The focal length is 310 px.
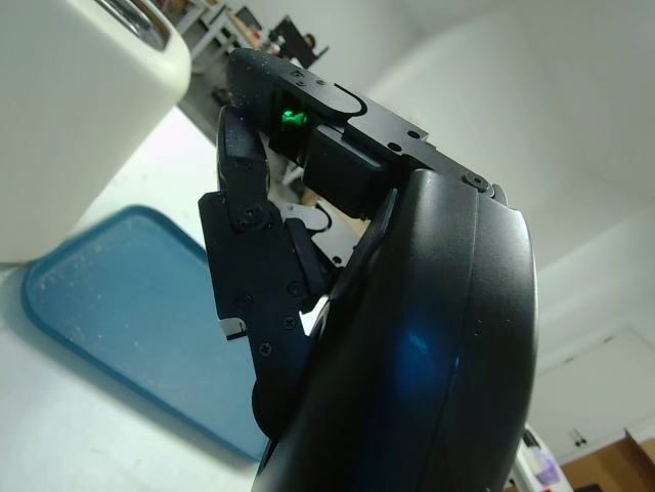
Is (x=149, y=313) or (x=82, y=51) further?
(x=149, y=313)

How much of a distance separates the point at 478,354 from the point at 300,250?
0.047 metres

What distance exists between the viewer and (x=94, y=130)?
137 mm

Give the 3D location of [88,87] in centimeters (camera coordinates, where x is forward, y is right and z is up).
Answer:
(12.1, -9.1, 6.1)

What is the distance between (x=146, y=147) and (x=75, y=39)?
0.838 feet

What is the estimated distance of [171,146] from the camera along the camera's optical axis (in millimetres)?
381

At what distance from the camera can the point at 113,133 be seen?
143 millimetres

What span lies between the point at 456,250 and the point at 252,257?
0.048 metres

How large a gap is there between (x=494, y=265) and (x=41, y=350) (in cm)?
22.6

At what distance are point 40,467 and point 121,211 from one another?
0.182m

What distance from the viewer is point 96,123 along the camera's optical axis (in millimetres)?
135

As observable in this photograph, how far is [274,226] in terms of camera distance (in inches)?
3.24

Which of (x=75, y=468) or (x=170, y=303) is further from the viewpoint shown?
(x=170, y=303)

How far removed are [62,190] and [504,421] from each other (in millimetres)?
199

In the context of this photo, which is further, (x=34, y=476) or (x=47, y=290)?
(x=47, y=290)

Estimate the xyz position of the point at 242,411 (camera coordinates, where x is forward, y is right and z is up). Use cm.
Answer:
(24.9, -6.0, -13.9)

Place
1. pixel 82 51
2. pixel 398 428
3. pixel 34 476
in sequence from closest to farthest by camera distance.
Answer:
1. pixel 398 428
2. pixel 82 51
3. pixel 34 476

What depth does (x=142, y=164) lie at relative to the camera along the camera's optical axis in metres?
0.318

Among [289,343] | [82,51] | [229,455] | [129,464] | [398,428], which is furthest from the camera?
[229,455]

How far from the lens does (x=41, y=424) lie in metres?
0.153

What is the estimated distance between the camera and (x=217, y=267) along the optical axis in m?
0.077

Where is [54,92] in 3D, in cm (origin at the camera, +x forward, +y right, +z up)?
(11.7, -10.2, 5.8)

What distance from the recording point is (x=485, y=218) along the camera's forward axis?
6.9 cm
